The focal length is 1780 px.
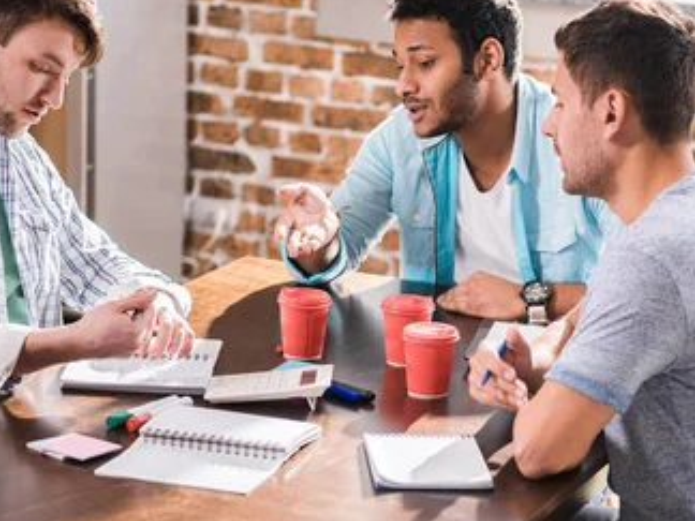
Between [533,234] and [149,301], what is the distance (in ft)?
3.28

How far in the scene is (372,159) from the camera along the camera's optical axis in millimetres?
3436

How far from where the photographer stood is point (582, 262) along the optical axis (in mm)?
3249

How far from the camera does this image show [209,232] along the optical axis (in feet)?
19.5

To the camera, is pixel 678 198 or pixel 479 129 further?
pixel 479 129

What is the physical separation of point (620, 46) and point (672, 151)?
6.3 inches

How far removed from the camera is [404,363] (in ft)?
8.94

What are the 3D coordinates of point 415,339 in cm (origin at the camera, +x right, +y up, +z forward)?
(10, -11, 255)

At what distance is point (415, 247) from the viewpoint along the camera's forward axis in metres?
3.40

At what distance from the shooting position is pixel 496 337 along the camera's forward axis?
9.04 ft

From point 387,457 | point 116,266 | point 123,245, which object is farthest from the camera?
point 123,245

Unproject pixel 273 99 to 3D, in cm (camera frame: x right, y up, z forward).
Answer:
(-24, 52, 575)

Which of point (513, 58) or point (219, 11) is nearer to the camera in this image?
point (513, 58)

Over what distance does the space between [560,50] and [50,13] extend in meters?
0.81

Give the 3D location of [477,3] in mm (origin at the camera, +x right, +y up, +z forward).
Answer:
(244, 484, 3358)

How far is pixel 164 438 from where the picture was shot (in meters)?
2.33

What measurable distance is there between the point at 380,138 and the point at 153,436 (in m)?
1.23

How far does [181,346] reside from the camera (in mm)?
2585

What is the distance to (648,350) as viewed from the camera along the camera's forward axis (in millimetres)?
2167

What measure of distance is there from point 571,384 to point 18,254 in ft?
3.60

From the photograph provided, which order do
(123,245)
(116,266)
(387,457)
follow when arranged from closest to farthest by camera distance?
(387,457) < (116,266) < (123,245)

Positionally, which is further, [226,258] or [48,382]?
[226,258]

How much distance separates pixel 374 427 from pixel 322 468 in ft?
0.63
